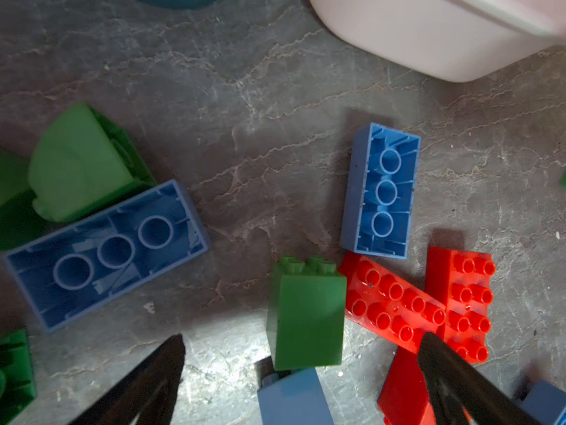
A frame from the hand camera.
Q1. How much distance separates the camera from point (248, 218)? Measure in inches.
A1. Approximately 5.3 in.

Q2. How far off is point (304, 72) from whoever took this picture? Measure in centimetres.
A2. That's 13.9 cm.

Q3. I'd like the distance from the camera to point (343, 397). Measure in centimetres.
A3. 14.4 cm from the camera.

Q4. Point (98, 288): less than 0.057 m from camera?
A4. No.

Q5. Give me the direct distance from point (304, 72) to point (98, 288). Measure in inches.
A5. Around 5.8 in.

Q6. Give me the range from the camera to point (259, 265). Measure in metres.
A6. 0.135 m.

